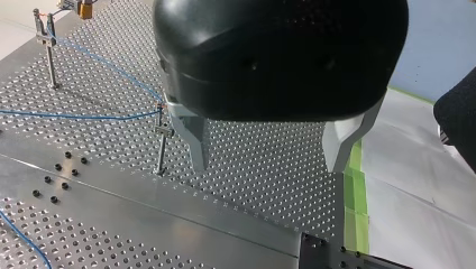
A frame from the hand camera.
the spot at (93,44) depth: 85.5cm
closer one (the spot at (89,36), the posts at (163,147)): the posts at (163,147)
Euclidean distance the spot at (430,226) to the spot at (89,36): 92.0cm
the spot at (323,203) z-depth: 69.7cm
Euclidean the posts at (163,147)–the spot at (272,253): 26.5cm
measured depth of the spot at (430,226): 73.5cm
